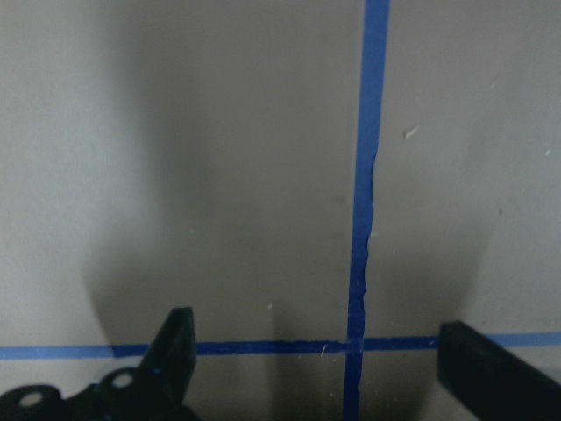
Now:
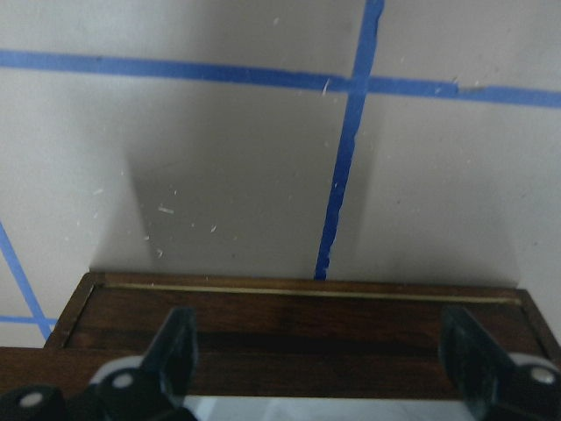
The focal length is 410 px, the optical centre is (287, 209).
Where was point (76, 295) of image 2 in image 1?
out of view
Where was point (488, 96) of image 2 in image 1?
hidden
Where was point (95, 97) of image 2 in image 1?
hidden
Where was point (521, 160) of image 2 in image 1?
hidden
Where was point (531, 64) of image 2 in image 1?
[516, 315]
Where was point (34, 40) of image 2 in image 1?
[55, 338]
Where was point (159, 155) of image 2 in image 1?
hidden
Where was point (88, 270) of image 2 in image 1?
out of view
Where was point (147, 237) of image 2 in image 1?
out of view
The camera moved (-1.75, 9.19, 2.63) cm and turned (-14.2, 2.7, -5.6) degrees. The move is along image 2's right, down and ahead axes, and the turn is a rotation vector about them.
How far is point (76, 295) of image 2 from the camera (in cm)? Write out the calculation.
Same point in image 1: out of view, so can't triangulate
Depth: about 30.4 cm
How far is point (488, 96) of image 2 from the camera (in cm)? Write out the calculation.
Same point in image 1: hidden, so can't triangulate
Depth: about 23.4 cm
